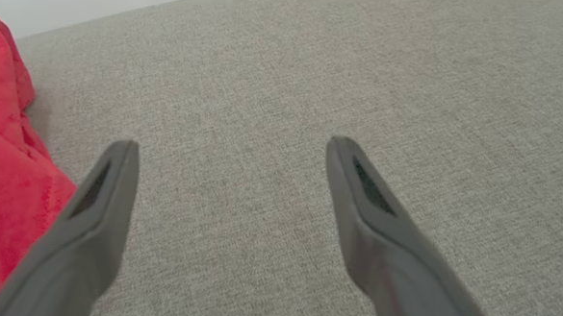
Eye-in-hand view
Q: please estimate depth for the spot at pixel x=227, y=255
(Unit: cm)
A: The depth is 18.1 cm.
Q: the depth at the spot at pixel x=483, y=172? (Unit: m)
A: 0.200 m, roughly.
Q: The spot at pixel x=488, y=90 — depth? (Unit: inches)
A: Approximately 9.6 in.
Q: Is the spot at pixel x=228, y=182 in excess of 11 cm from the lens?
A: Yes
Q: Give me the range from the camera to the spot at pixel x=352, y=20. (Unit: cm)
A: 32.1 cm or so.
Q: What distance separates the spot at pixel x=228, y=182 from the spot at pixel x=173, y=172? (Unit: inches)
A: 1.1 in
